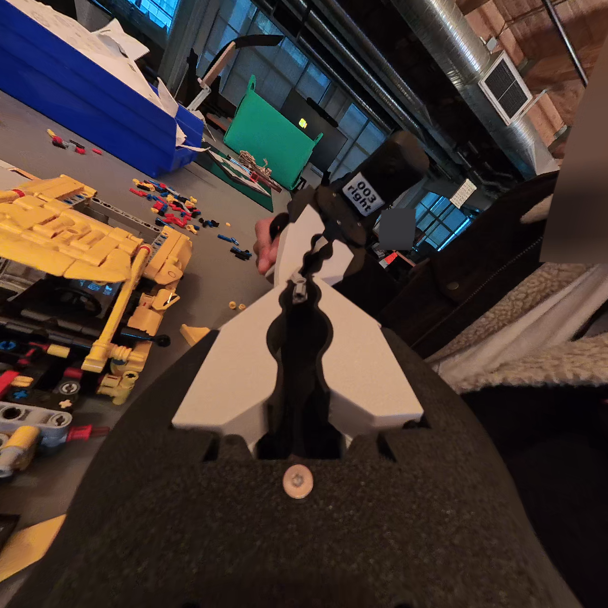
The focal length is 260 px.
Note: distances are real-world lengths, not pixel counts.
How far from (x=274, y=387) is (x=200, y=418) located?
0.02 metres

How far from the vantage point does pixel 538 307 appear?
0.27 meters

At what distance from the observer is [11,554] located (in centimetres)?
9.1

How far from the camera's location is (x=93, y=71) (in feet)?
1.11

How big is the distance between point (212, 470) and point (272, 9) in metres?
7.42

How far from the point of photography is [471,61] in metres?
2.77

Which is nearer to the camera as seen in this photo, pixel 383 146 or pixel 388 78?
pixel 383 146

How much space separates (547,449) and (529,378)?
5.4 cm

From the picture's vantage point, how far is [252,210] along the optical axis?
0.65 metres

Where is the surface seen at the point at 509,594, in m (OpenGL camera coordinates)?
(0.030, -0.043, -0.038)

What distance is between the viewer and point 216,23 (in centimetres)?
494.3

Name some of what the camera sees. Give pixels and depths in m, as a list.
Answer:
- car (82, 263): 0.129 m
- grey connector (299, 289): 0.144 m

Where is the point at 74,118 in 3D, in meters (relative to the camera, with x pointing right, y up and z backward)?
(-0.334, 0.271, -0.372)

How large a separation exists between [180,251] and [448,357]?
1.126ft

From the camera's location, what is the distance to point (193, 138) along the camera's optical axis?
21.98 inches

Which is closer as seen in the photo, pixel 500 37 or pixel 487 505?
pixel 487 505

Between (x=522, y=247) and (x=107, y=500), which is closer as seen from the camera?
(x=107, y=500)

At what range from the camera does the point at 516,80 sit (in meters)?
2.83
